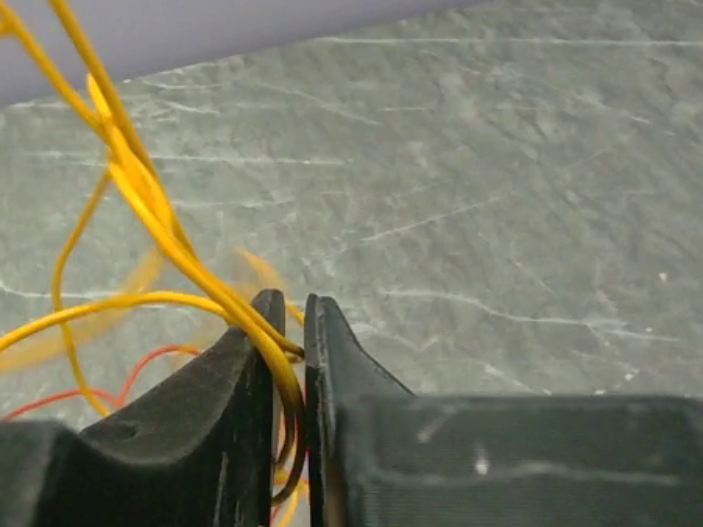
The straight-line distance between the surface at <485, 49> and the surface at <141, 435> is 17 inches.
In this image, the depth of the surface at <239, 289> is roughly 13 inches.
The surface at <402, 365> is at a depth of 12 inches.
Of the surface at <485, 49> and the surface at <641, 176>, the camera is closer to the surface at <641, 176>.
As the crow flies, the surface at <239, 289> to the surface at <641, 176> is 9 inches.
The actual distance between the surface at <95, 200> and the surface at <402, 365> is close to 8 inches.
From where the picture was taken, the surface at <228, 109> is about 17 inches away.
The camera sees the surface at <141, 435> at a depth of 3 inches.
